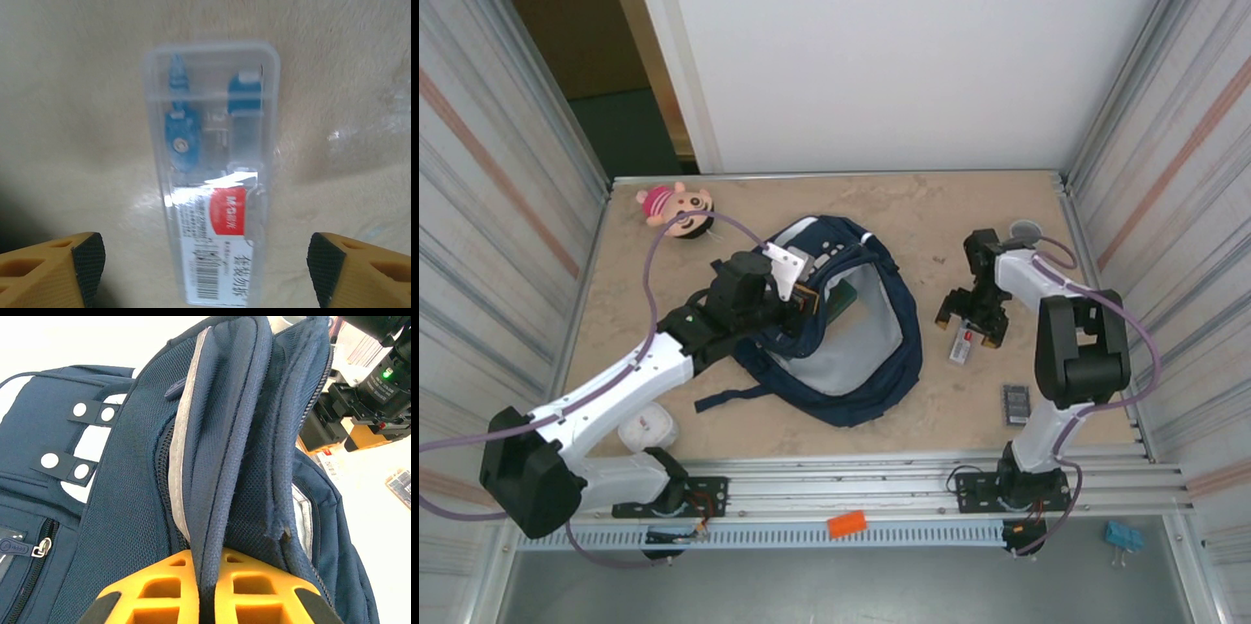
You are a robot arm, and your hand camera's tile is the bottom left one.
Going by depth from the camera, is the point at [85, 329] the nearer one relative to the point at [264, 562]?
(1) No (2) Yes
Answer:
1
is the point at [17, 488] more distant from the lens than the point at [108, 333]
(1) Yes (2) No
Answer:
2
is the camera less than 100cm away from the point at [52, 329]
(1) No (2) Yes
Answer:
2
How far from the camera would you say the point at [47, 488] is?
(1) 11.5cm (2) 23.4cm (3) 5.7cm
Answer:
2
How far into the scene is the point at [14, 466], counting from the camera?
(1) 11.8cm (2) 8.3cm (3) 24.1cm (4) 16.9cm
Answer:
3
How far apart, point to point, are the point at [47, 488] and the point at [14, 466]?
(1) 6.5cm (2) 4.3cm
Answer:
2
